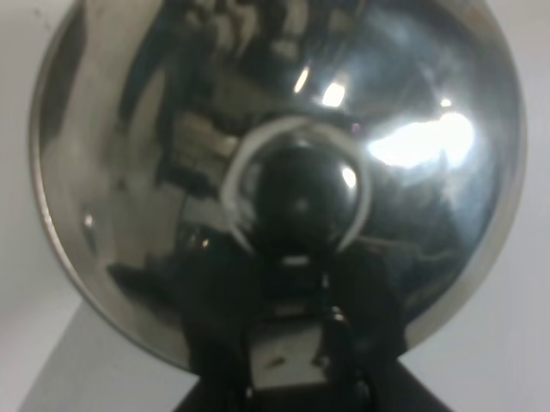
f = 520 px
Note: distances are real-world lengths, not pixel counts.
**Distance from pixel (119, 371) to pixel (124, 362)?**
About 0.5 centimetres, straight-line.

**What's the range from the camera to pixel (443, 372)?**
The camera is 28.3 centimetres from pixel (443, 372).

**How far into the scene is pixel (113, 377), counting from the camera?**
Roughly 29.4 centimetres.

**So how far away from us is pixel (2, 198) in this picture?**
It's roughly 22.4 centimetres from the lens.

